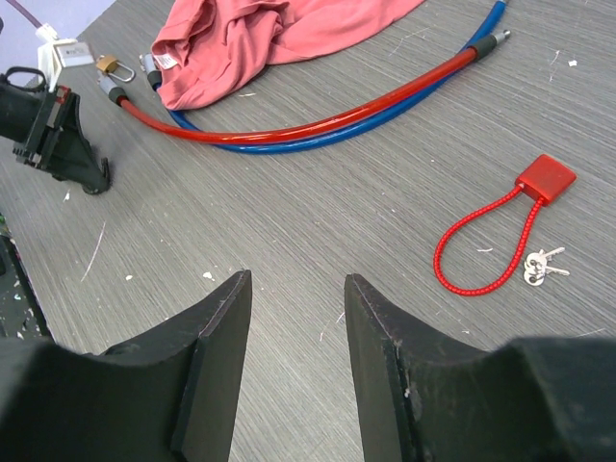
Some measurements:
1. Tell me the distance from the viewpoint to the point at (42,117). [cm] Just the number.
41.2
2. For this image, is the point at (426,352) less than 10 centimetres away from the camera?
Yes
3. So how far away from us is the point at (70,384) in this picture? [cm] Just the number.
4.0
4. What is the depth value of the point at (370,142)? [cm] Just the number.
40.1
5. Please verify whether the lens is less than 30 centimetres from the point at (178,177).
No
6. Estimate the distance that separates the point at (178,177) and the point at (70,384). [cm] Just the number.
46.1
